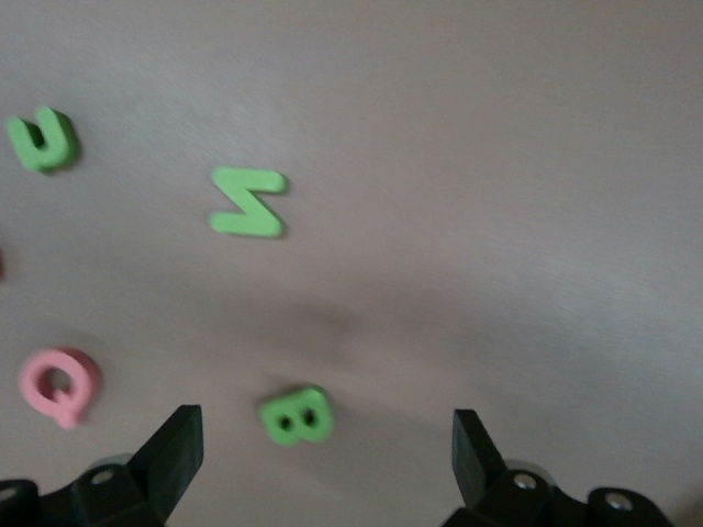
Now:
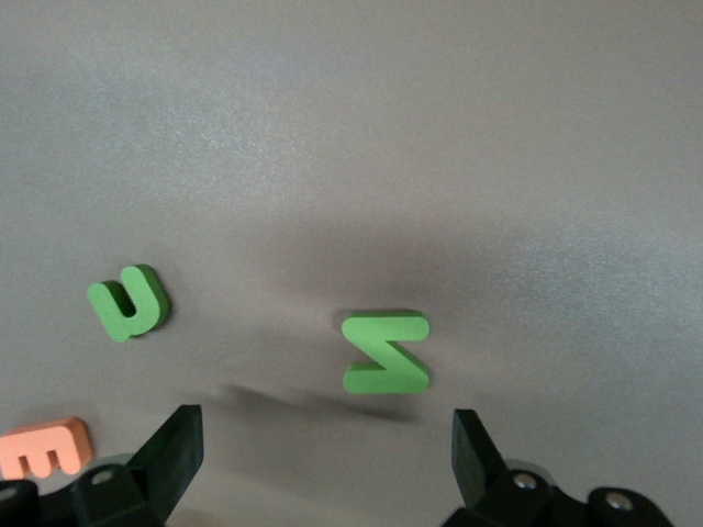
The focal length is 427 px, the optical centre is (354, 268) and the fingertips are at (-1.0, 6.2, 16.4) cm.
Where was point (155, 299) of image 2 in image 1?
[65, 140]
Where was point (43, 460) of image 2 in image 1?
out of view
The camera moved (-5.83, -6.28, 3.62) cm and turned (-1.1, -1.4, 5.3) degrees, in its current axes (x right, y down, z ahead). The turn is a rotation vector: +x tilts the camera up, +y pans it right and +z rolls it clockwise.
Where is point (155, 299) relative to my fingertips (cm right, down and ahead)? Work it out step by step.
Same point in image 1: (65, 140)
Lens distortion: small
With the camera's turn undone = (65, 140) rotated by (1.1, 1.4, -5.3) degrees = (68, 160)
Parallax in y = 160 − 299 = -139 px
Pixels from centre = 160 − 268 = -108 px
Depth = (focal length × move down − pixels from centre × move ahead) / parallax = (427 × (-6.28) − (-108) × 3.62) / (-139) = (-2681.56 − (-390.96)) / (-139) = -2290.6 / (-139) = 16.5 cm
Right of the camera = (x − centre x) × depth / focal length = (155 − 354) × 16.5 / 427 = -7.7 cm
Down from the camera = (y − centre y) × depth / focal length = (299 − 268) × 16.5 / 427 = 1.2 cm
Offset = (right, down, depth) − fingertips = (-7.7, 1.2, 16.5) − (-1.0, 6.2, 16.4) = (-6.7, -5.0, 0.1) cm
If I closed now, would that point be between the fingertips? no
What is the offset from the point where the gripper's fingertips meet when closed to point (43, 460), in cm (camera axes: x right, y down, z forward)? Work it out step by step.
Same point in image 1: out of view, so can't triangulate
Depth by eye ≈ 16.6 cm
Right of the camera ≈ -12.2 cm
Down from the camera ≈ 7.6 cm
Offset = (right, down, depth) − fingertips = (-12.2, 7.6, 16.6) − (-1.0, 6.2, 16.4) = (-11.2, 1.4, 0.2) cm
If I closed now, would that point be between the fingertips? no
